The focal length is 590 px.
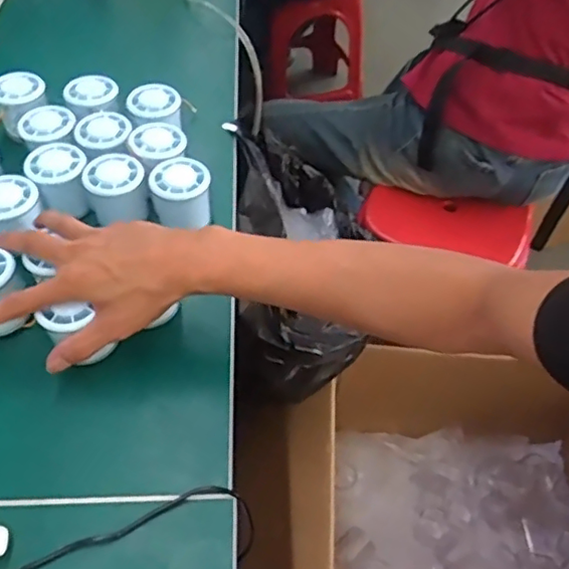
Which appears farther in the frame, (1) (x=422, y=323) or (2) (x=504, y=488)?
(2) (x=504, y=488)

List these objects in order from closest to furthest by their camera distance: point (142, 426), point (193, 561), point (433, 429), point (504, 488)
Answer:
point (193, 561) < point (142, 426) < point (504, 488) < point (433, 429)

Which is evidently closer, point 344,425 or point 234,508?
point 234,508

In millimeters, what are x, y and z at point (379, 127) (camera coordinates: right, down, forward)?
(157, -260, 976)

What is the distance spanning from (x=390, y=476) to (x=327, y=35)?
1437 mm

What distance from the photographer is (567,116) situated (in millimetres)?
855

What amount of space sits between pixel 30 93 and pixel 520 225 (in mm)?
806

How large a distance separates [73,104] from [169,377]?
323 millimetres

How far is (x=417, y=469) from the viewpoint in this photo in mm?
1177

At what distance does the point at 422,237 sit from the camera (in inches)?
42.56

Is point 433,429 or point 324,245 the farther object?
point 433,429

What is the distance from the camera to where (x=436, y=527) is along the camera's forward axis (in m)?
1.120

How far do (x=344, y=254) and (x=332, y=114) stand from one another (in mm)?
645

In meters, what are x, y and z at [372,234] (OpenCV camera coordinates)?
(0.138, -0.078, 0.928)

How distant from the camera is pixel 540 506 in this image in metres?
1.107

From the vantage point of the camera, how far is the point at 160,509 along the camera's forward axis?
431 mm

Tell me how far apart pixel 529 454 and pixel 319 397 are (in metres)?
0.525

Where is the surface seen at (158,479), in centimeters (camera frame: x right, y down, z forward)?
(-10.0, 15.4, 46.7)

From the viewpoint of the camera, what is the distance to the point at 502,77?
0.836 m

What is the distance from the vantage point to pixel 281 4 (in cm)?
156.2

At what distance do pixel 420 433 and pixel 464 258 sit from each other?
2.780 ft

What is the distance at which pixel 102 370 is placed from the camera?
19.88 inches

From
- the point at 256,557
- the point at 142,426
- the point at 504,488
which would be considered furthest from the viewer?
the point at 504,488
